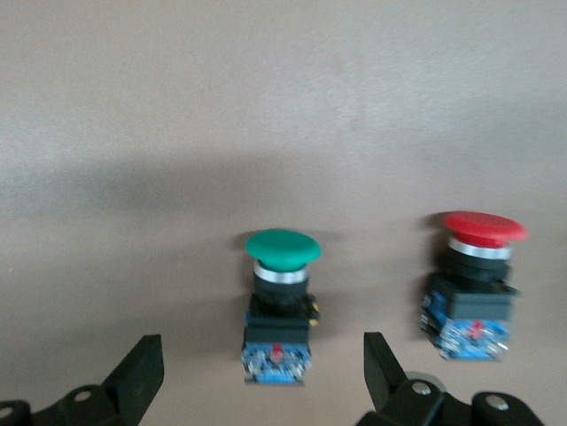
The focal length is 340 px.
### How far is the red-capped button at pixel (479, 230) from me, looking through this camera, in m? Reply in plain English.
Relative to the camera, the red-capped button at pixel (479, 230) sits at a depth of 0.170 m.

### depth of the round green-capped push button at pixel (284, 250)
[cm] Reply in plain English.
From the viewpoint of this photo, the round green-capped push button at pixel (284, 250) is 17.4 cm away.

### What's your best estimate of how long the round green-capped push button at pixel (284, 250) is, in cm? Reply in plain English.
Physically, the round green-capped push button at pixel (284, 250) is about 3.8 cm in length.

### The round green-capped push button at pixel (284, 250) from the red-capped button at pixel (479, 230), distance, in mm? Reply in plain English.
As the crow flies, the round green-capped push button at pixel (284, 250) to the red-capped button at pixel (479, 230) is 98 mm.

